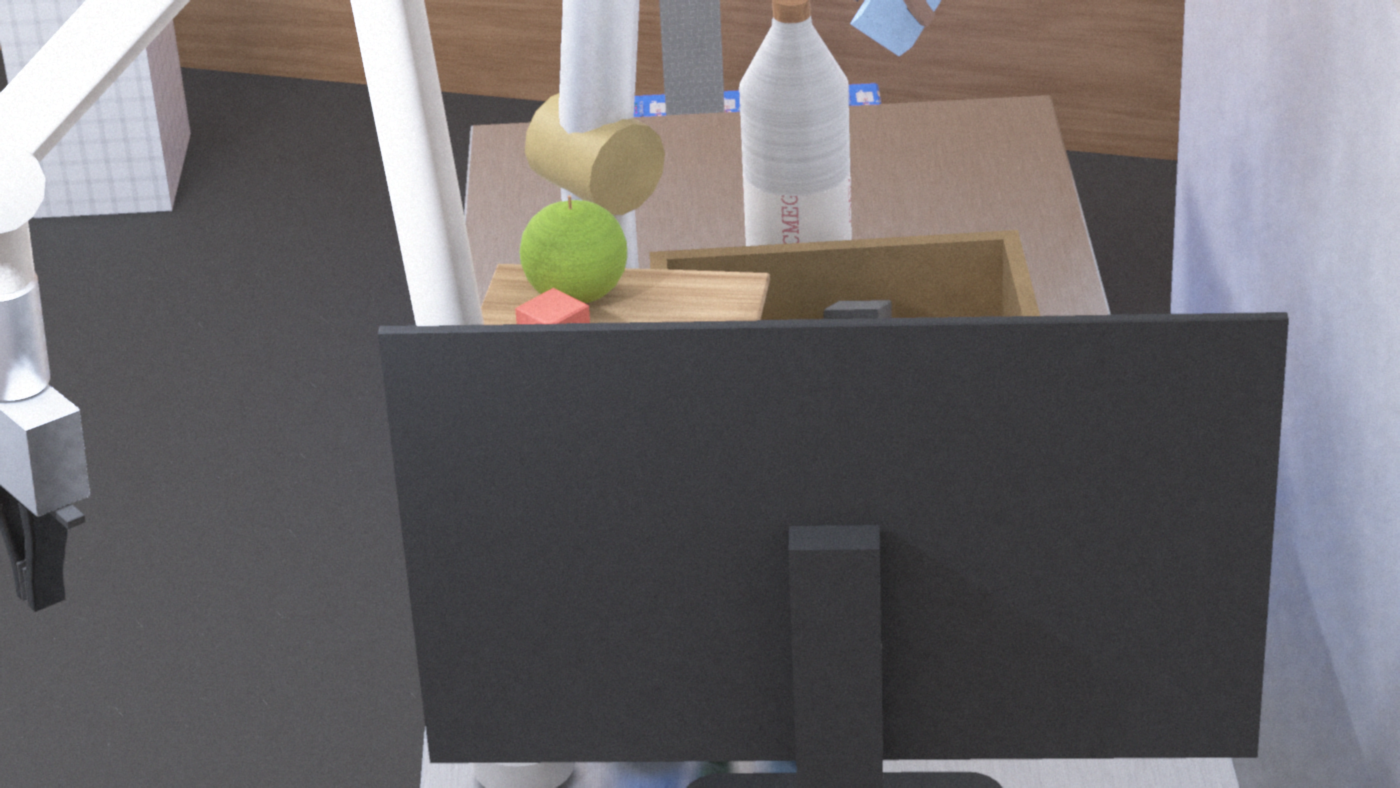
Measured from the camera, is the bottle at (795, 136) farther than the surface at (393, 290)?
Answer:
No.
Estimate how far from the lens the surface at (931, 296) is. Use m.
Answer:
About 2.47 m.
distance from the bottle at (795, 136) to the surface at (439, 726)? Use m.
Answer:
About 0.68 m.
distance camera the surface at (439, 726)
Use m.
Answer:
About 1.95 m.
